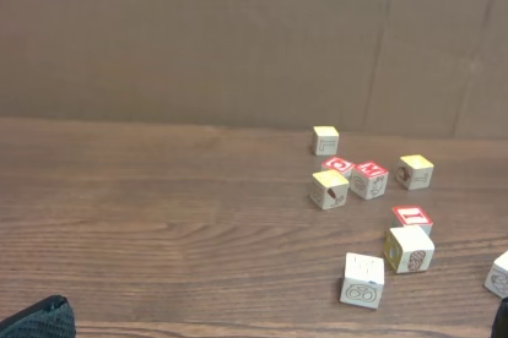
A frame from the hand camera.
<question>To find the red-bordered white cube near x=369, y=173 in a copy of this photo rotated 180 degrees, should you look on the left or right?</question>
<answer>Left</answer>
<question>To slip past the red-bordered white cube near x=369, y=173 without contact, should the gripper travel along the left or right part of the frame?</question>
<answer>Left</answer>
